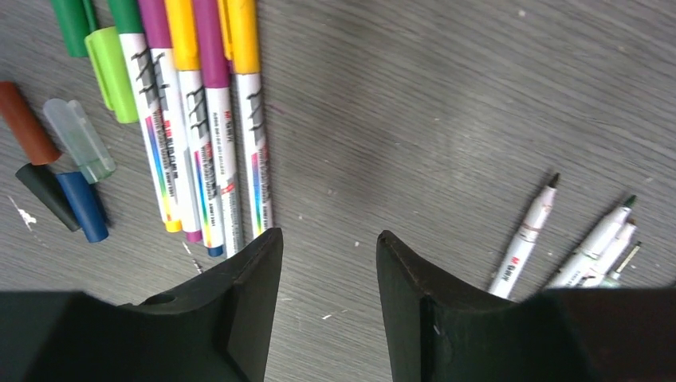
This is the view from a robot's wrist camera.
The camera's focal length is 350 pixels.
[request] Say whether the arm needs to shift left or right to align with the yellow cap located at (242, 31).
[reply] Left.
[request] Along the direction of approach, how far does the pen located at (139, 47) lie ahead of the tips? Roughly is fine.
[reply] 65 millimetres.
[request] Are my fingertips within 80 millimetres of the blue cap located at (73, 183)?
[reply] No.
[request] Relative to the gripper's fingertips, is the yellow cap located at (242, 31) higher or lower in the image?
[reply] Higher.
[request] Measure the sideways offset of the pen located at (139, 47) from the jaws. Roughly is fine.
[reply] Left by 82 millimetres.
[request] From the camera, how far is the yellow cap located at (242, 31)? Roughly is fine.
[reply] 142 millimetres.
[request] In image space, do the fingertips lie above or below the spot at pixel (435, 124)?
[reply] Below.
